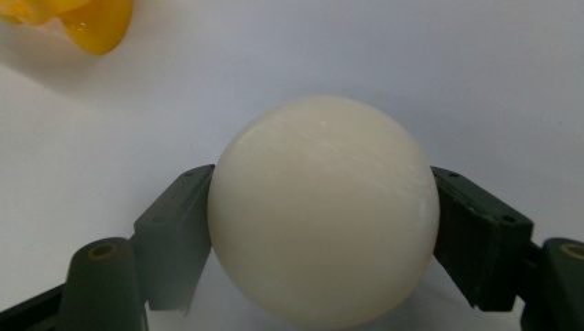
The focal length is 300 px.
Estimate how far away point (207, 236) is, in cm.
8.7
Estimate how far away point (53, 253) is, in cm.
14.2
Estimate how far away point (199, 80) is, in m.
0.153
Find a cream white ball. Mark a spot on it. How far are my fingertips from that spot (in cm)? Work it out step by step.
Where the fingertips would meet: pixel (315, 182), depth ≈ 11.2 cm
Cream white ball: pixel (322, 195), depth ≈ 7.5 cm
Forward = object depth − fingertip depth = 7.5 − 11.2 = -3.7 cm
Right of the fingertips ≈ -0.1 cm
Down from the fingertips ≈ 0.1 cm
Total distance = √(forward² + right² + down²) = √((-3.7)² + (-0.1)² + 0.1²) = 3.7 cm
